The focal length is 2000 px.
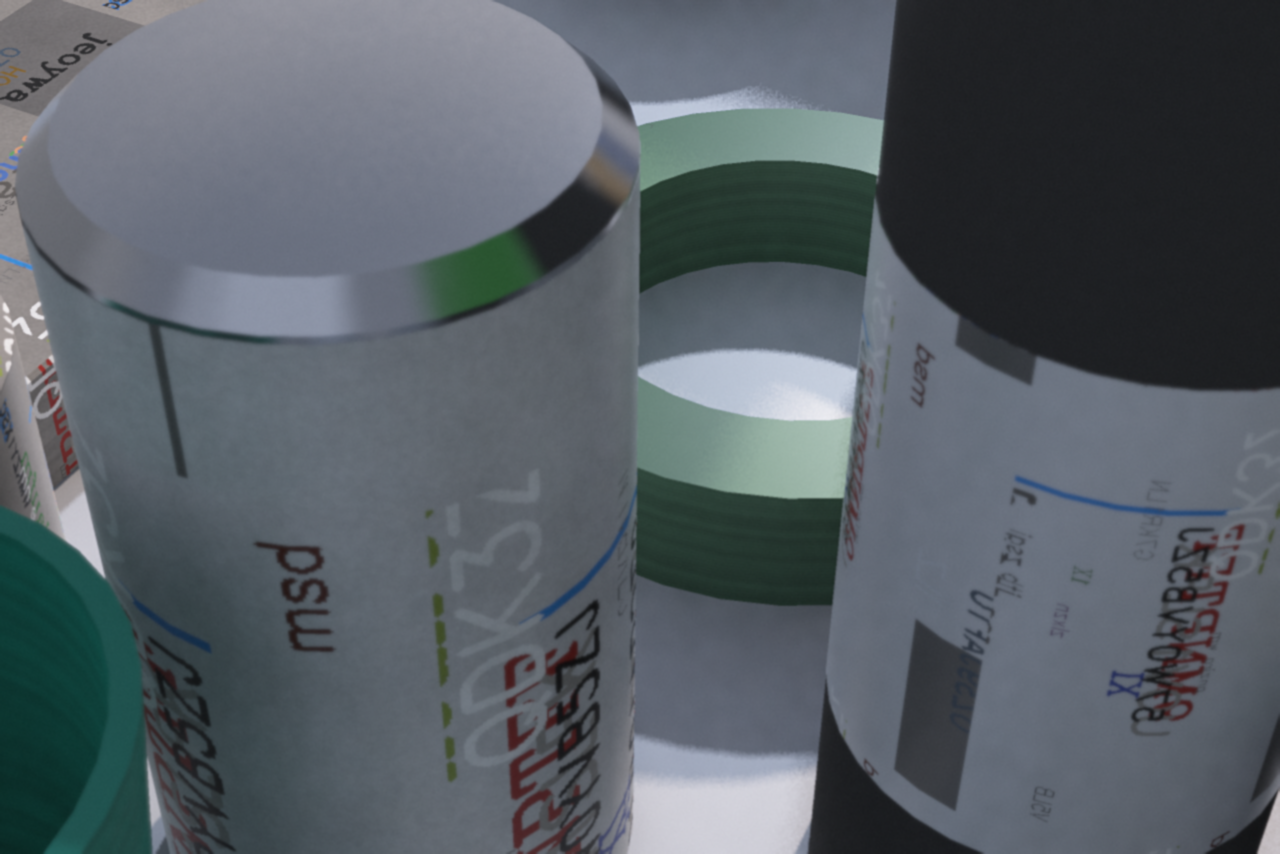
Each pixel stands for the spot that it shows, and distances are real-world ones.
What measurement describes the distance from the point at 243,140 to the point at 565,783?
0.299 ft

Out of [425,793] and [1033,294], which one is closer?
[1033,294]

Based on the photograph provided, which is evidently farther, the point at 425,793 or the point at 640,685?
the point at 640,685

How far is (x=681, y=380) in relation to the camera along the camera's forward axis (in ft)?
1.21

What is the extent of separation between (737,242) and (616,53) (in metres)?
0.08

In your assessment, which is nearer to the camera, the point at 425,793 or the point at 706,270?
the point at 425,793

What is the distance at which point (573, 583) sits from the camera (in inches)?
9.02

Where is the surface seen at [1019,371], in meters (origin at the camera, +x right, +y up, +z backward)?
(0.037, 0.005, -0.196)

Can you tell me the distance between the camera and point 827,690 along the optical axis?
0.859 feet

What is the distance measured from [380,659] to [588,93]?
0.07m

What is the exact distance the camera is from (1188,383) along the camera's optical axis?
0.19 meters

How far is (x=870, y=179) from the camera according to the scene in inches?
14.97

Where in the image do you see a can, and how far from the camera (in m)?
(357,416), 0.197 m

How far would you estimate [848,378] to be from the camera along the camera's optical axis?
0.37 m

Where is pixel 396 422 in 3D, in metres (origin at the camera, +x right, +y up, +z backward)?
(-0.024, 0.000, -0.198)

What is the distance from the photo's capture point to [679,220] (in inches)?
15.17

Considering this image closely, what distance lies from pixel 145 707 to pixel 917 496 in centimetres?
9.9

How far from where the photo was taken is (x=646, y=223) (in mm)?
380
